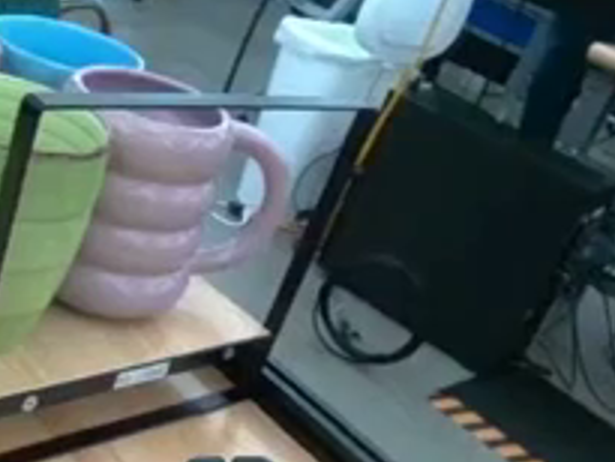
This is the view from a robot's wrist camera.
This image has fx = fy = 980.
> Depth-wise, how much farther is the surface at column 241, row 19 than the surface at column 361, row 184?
That's about 1.82 m.
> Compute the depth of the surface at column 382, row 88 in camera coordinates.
That's 2.76 m.
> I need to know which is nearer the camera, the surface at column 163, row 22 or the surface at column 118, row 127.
The nearer one is the surface at column 118, row 127.
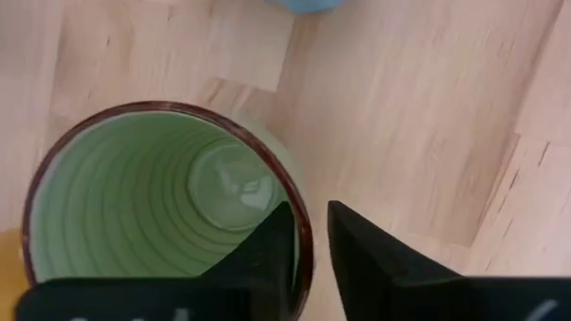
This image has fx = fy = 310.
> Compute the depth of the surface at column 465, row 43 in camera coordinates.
That's 0.17 m.
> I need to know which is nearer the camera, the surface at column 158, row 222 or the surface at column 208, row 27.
The nearer one is the surface at column 158, row 222.
